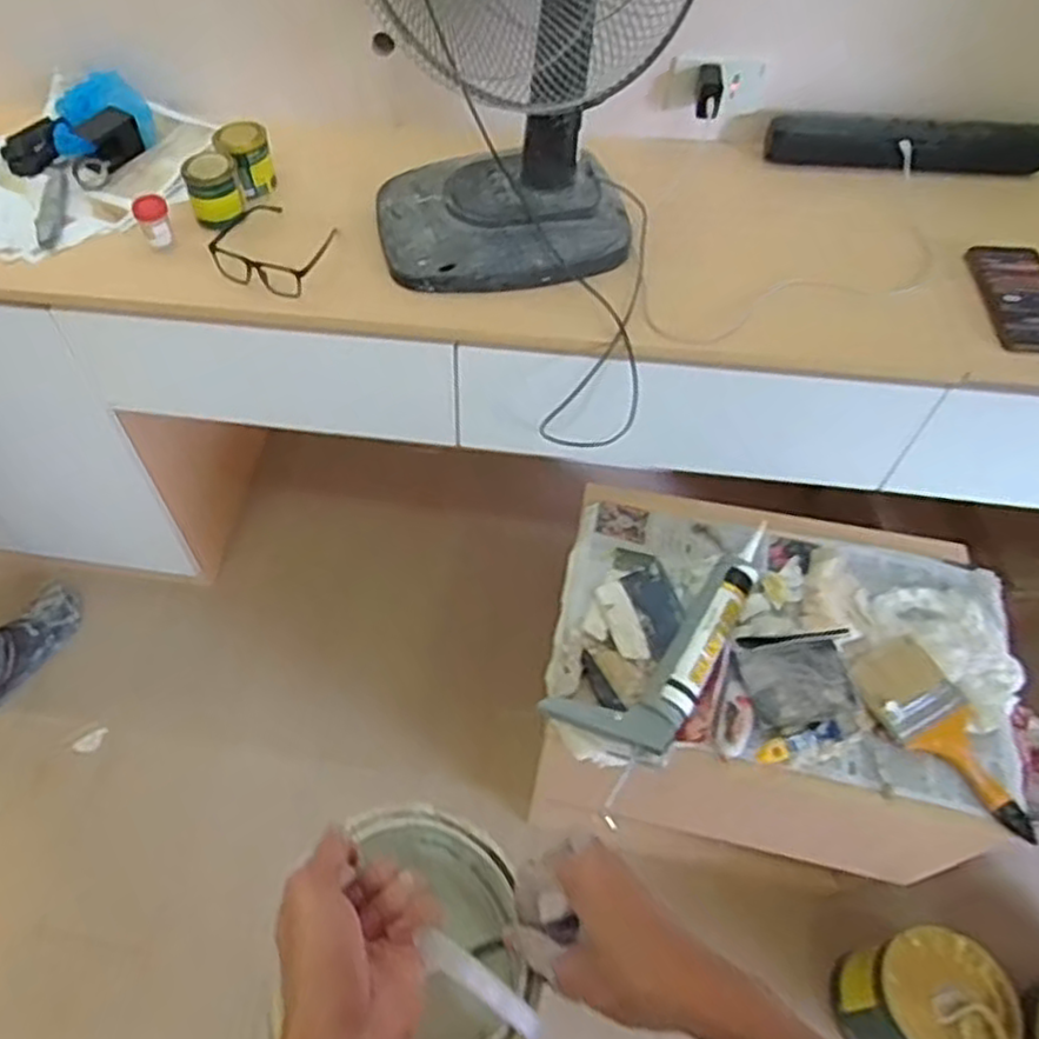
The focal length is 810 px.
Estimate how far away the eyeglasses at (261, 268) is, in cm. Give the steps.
Opposite edges: (216, 230), (313, 271)
True size ≈ 13.4 cm
Size in pixels = sqrt((313 - 216)^2 + (271 - 230)^2) = 105 px
Distance = focal length * true size / size in pixels = 810 * 13.4 / 105 = 103.4 cm
